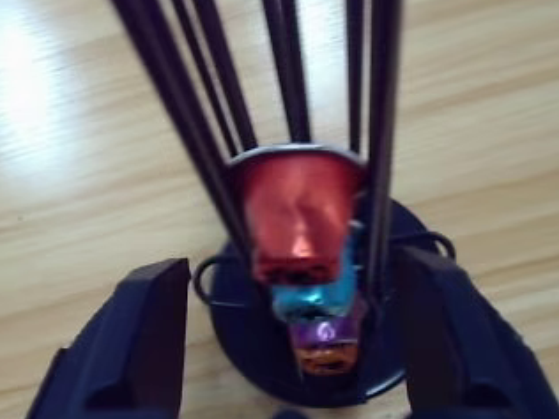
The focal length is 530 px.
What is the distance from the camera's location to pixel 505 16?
0.313 meters

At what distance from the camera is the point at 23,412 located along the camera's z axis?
0.776 feet

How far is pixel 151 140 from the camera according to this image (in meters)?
0.305

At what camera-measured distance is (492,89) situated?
290 mm

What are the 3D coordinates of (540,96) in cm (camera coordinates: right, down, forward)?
(13.6, -5.8, 28.4)

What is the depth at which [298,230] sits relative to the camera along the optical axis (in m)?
0.112

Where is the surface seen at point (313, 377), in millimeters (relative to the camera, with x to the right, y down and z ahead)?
(15, 72, 218)

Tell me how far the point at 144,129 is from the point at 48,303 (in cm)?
11.0

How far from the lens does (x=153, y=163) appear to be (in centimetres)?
29.7

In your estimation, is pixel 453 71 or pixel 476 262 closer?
pixel 476 262

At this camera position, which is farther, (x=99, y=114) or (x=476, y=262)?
(x=99, y=114)

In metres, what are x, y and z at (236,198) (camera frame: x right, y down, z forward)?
(-0.010, -0.002, 0.124)

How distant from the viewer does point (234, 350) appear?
232mm

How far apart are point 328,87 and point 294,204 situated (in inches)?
8.09

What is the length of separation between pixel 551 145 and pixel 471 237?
0.217ft

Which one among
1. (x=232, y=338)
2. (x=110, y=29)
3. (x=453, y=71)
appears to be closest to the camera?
(x=232, y=338)

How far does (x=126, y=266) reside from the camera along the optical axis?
26.8cm

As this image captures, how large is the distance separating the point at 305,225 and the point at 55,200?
0.729ft

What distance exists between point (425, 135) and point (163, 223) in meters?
0.144

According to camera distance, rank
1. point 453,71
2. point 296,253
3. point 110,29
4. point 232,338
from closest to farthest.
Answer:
point 296,253 < point 232,338 < point 453,71 < point 110,29

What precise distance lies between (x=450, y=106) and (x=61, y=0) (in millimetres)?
262

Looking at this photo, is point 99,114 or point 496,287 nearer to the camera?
point 496,287

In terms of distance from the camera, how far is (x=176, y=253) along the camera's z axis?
267 millimetres
